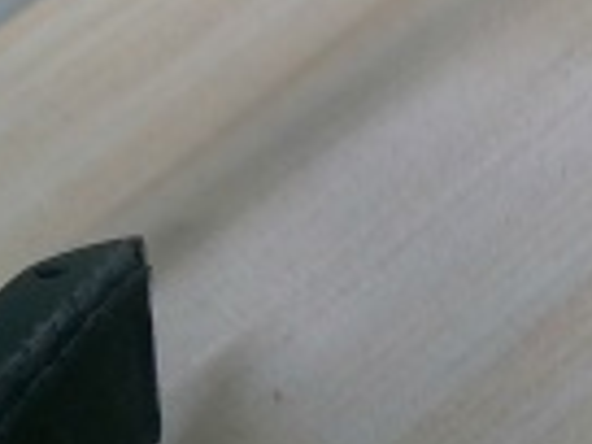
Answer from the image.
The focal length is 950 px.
Q1. Camera distance of the surface at [180, 241]?
A1. 12.0cm

Q2. Find the depth of the surface at [163, 28].
A2. 13.3cm

Q3. Is the surface at [71, 437] out past 20cm from the camera?
A3. nope

Q4. Hey, which is nearer the camera, the surface at [494, 363] or the surface at [84, 54]?
A4. the surface at [494, 363]

Q5. how far away is the surface at [219, 232] from the camera in this shot
A5. 12.0cm

Q6. Is the camera more than 30cm away from the surface at [63, 41]?
A6. nope

Q7. In the actual world, the surface at [163, 28] is how far from the surface at [494, 363]?
A7. 6.5cm

Q8. Compute the norm of the vector from the surface at [180, 241] to the surface at [219, 232].
A8. 0.5cm

